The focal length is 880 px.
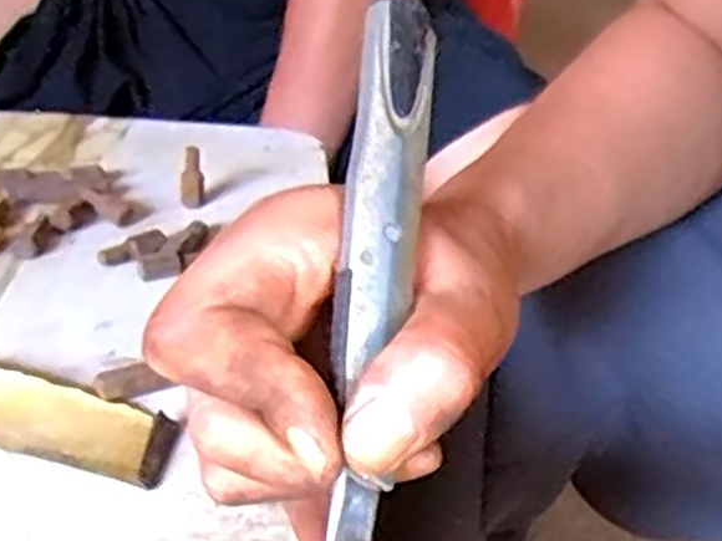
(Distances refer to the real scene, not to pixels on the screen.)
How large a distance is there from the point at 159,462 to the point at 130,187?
0.691 ft

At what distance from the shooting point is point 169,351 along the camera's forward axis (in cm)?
18.1

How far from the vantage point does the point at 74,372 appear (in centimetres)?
32.8

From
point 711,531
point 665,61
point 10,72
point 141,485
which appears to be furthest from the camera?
point 10,72

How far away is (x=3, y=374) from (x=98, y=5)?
1.783ft

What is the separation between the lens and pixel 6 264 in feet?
1.259

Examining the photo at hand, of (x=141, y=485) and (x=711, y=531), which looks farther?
(x=711, y=531)

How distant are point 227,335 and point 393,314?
4.1 cm

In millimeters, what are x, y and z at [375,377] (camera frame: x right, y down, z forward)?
(3, 23, 186)

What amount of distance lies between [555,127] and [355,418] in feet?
0.555

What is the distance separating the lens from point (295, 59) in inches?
27.90

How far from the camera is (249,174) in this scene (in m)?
0.481

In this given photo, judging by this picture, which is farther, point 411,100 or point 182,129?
point 182,129

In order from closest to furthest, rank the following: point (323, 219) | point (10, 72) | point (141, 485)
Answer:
point (323, 219)
point (141, 485)
point (10, 72)

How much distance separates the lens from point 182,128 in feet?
1.731

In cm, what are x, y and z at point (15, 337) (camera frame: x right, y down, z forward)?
(-13.0, 2.6, 34.5)

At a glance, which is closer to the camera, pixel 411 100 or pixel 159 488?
pixel 411 100

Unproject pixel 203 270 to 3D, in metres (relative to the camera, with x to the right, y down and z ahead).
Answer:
(-0.033, 0.000, 0.188)

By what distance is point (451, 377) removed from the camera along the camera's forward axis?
18.4 centimetres

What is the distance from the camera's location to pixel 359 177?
0.210m

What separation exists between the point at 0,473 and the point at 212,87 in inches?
21.91

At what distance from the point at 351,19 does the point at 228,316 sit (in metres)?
0.545

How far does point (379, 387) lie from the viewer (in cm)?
18.5
